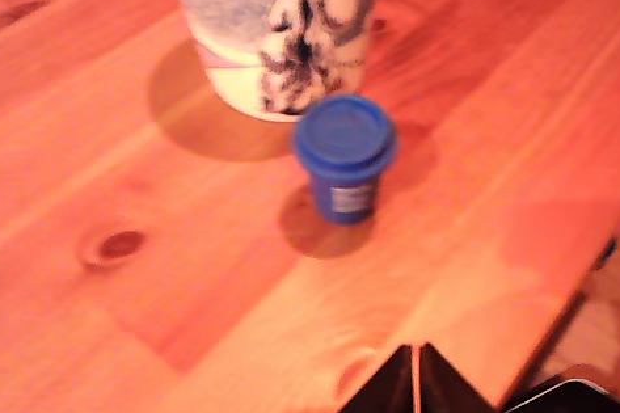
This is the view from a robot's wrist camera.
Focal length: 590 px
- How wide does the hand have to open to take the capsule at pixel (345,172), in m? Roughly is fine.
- 0.03 metres
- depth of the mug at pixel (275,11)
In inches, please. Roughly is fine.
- 8 inches
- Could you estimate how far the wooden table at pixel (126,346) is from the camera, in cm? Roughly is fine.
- 20 centimetres
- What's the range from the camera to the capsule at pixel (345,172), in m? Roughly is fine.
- 0.20 metres
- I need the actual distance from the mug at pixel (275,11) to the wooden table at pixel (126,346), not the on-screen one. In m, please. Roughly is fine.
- 0.12 metres
